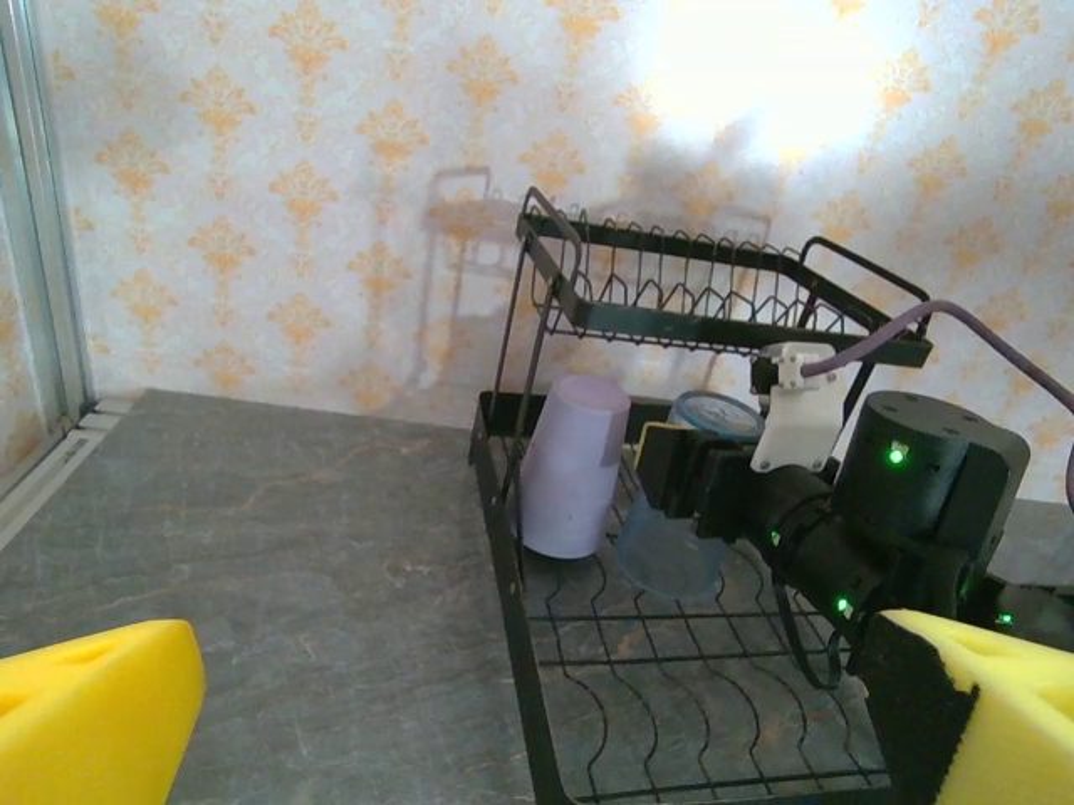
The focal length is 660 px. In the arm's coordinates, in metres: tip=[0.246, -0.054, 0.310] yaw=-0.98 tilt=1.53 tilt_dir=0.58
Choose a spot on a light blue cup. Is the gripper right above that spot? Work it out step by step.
Light blue cup: at (665, 560)
Where the gripper would land: below the picture
Gap right in the picture ≈ 0.142 m
Gap up in the picture ≈ 0.311 m
Picture right, in the arm's axes = (cos(yaw), sin(yaw)) = (cos(-0.98), sin(-0.98)) = (0.557, -0.830)
Picture up, in the arm's axes = (-sin(yaw), cos(yaw)) = (0.830, 0.557)
Move = gap right · picture right + gap up · picture up = 0.142 · (0.557, -0.830) + 0.311 · (0.830, 0.557) = (0.337, 0.055) m
Target = tip + move = (0.246, -0.054) + (0.337, 0.055) = (0.583, 0.001) m
Distance to move = √(0.337² + 0.055²) = 0.341 m
Lined up (within 0.02 m)? 0.341 ≥ 0.02, so no
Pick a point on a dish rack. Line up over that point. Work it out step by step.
Dish rack: at (658, 700)
Where the gripper would land: below the picture
Gap right in the picture ≈ 0.137 m
Gap up in the picture ≈ 0.225 m
Picture right, in the arm's axes = (cos(yaw), sin(yaw)) = (cos(-0.98), sin(-0.98)) = (0.557, -0.830)
Picture up, in the arm's axes = (-sin(yaw), cos(yaw)) = (0.830, 0.557)
Move = gap right · picture right + gap up · picture up = 0.137 · (0.557, -0.830) + 0.225 · (0.830, 0.557) = (0.263, 0.012) m
Target = tip + move = (0.246, -0.054) + (0.263, 0.012) = (0.509, -0.042) m
Distance to move = √(0.263² + 0.012²) = 0.263 m
Lined up to begin with (within 0.02 m)? 0.263 ≥ 0.02, so no
